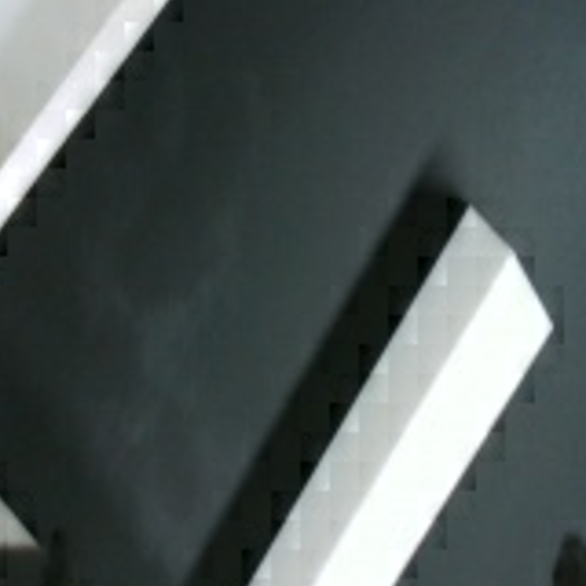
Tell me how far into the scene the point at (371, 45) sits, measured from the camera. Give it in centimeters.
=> 18.4 cm
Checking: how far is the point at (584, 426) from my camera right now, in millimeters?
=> 222 mm
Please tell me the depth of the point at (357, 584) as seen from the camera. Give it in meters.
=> 0.185 m
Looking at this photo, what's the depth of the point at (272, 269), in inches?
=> 7.6 in
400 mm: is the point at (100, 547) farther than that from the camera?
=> no
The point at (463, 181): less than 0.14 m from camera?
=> no
